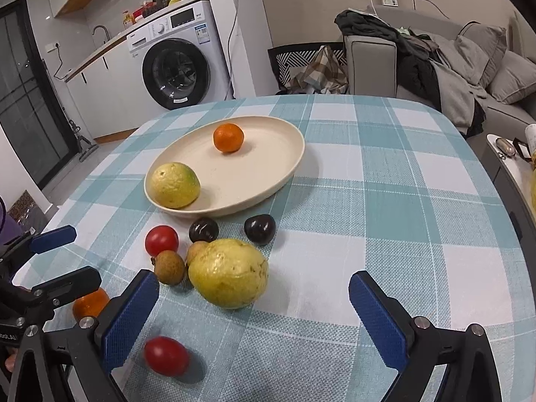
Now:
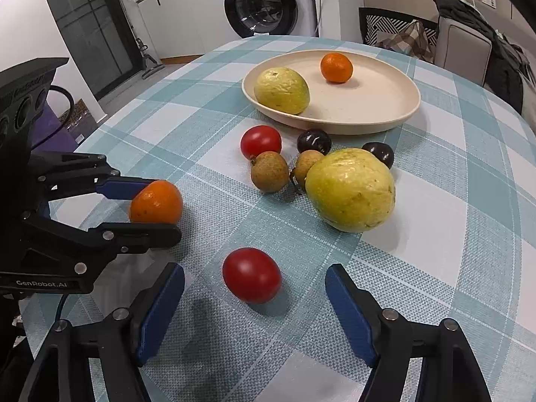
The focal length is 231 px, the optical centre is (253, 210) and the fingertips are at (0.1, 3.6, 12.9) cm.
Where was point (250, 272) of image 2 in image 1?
[163, 355]
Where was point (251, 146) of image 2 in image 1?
[152, 247]
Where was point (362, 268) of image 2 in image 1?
[257, 334]
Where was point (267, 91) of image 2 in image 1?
[159, 191]
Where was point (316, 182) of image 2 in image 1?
[192, 278]
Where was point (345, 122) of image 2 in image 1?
[226, 206]
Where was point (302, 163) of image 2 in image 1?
[190, 256]
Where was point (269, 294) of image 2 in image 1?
[181, 369]
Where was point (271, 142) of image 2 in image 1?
[167, 240]
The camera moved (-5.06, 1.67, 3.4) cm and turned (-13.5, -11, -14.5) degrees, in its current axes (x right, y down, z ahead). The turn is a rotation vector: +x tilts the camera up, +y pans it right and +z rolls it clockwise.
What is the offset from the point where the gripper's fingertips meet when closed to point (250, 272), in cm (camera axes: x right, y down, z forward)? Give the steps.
In image 1: (163, 355)
Lens distortion: too large to triangulate
Estimated depth ≈ 10.8 cm
Right of the camera = (x - centre x) × depth / focal length = (250 - 253) × 10.8 / 231 = -0.1 cm
Down from the camera = (y - centre y) × depth / focal length = (272 - 210) × 10.8 / 231 = 2.9 cm
From the fingertips = (right, down, depth) - fingertips = (-0.1, 2.9, 10.8) - (0.1, 3.6, 12.9) = (-0.2, -0.7, -2.1) cm
Between the fingers? maybe
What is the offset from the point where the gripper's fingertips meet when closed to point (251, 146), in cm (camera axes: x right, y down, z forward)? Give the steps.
In image 1: (152, 247)
Lens distortion: too large to triangulate
Estimated depth ≈ 16.8 cm
Right of the camera ≈ -0.1 cm
Down from the camera ≈ -4.8 cm
From the fingertips = (right, down, depth) - fingertips = (-0.1, -4.8, 16.8) - (0.1, 3.6, 12.9) = (-0.2, -8.4, 3.9) cm
Between the fingers? no
